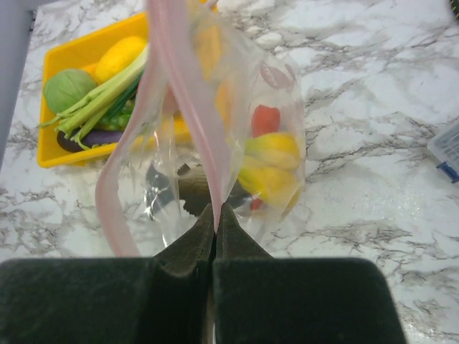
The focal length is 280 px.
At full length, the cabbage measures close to 9 cm.
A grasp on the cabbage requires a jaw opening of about 6 cm.
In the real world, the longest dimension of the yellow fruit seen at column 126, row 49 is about 11 cm.
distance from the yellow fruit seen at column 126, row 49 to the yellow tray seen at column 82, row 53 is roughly 13 cm
